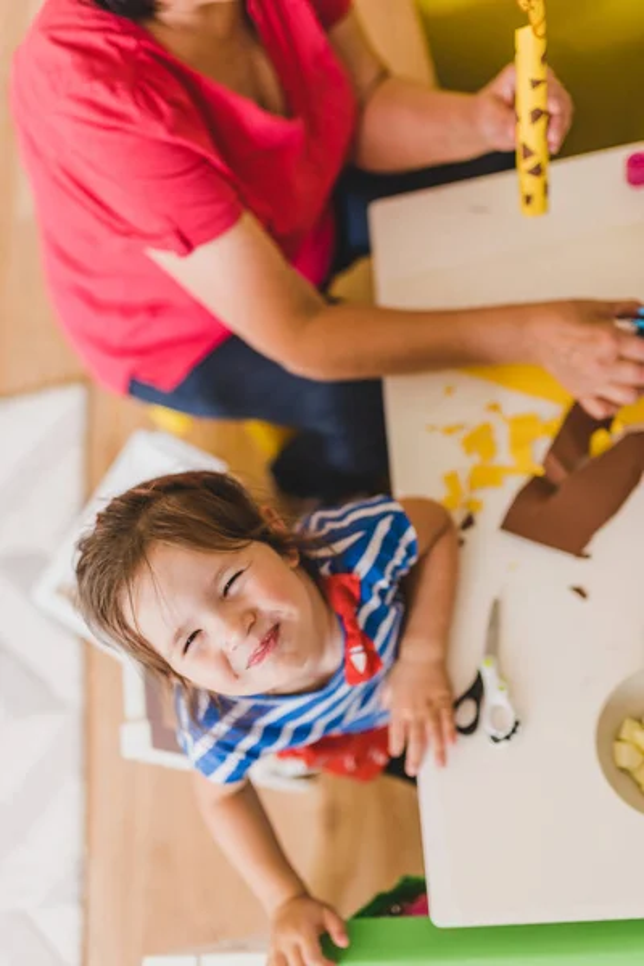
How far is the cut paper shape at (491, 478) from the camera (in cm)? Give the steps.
Opposite edges: (468, 478), (520, 473)
Real span ≈ 4.5 cm
Apparent span = √((520 - 468)² + (478 - 473)²) = 52 px
Focal length ≈ 950 px
Depth = focal length · real span / apparent span = 950 · 4.5 / 52 = 82.2 cm
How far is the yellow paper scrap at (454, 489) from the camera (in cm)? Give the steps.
Opposite edges: (451, 471), (451, 512)
Real span ≈ 3.6 cm
Apparent span = 512 - 471 = 41 px
Depth = focal length · real span / apparent span = 950 · 3.6 / 41 = 83.4 cm
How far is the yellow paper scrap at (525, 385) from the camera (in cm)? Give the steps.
Opposite edges: (464, 370), (572, 402)
Real span ≈ 10.1 cm
Apparent span = √((572 - 464)² + (402 - 370)²) = 113 px
Depth = focal length · real span / apparent span = 950 · 10.1 / 113 = 84.9 cm
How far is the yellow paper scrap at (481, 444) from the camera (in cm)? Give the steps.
Opposite edges: (485, 423), (485, 461)
Real span ≈ 3.3 cm
Apparent span = 461 - 423 = 38 px
Depth = focal length · real span / apparent span = 950 · 3.3 / 38 = 82.5 cm
